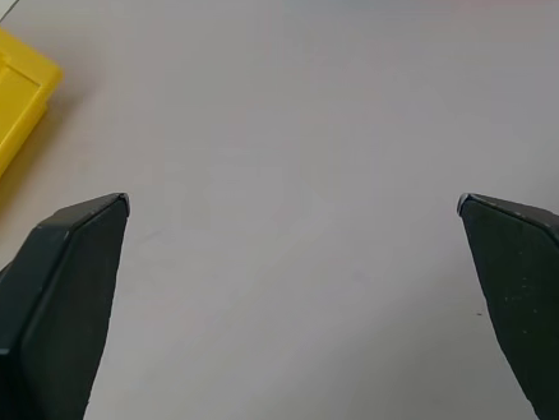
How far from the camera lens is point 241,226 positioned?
0.737 ft

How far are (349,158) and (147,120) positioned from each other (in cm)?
11.1

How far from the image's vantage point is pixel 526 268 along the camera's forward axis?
8.3 centimetres

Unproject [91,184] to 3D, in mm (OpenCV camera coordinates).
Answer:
(-97, -13, 255)

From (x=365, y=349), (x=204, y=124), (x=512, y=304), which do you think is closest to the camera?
(x=512, y=304)

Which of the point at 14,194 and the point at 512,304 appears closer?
the point at 512,304

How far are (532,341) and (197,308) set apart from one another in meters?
0.152

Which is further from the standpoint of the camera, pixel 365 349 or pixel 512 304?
pixel 365 349

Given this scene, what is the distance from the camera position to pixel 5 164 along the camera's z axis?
25.1 cm

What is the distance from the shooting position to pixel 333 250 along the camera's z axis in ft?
0.687

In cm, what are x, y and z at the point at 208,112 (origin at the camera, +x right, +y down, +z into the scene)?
(-3.7, -5.1, 25.8)

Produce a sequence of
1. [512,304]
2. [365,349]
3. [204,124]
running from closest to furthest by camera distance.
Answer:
[512,304] → [365,349] → [204,124]

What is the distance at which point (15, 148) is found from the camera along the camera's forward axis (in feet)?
0.824

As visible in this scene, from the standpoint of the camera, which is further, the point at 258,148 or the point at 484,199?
the point at 258,148

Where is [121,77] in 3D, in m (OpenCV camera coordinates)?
(-0.091, -0.077, 0.284)

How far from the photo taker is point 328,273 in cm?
20.5

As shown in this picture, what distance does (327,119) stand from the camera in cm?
24.1

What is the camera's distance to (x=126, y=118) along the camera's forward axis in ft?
0.882

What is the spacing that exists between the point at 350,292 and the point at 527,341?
0.116 m

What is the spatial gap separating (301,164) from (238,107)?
0.050 m

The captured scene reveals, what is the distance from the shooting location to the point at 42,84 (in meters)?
0.248

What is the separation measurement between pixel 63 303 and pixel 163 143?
7.77 inches
